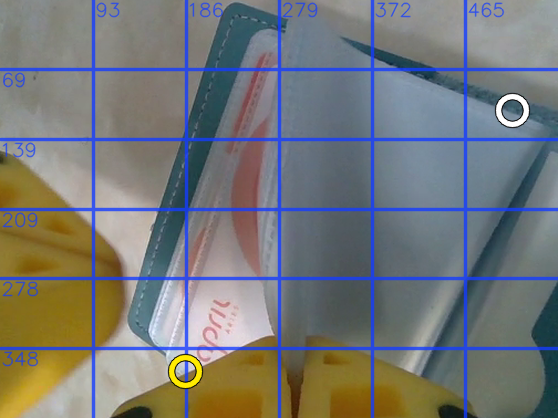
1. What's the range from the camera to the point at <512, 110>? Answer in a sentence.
The camera is separated from the point at <512, 110> by 9.0 cm.
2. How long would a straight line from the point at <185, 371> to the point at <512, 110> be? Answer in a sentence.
The distance separating the point at <185, 371> and the point at <512, 110> is roughly 10.5 cm.
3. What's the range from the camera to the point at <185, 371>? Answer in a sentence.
The camera depth at the point at <185, 371> is 12.2 cm.
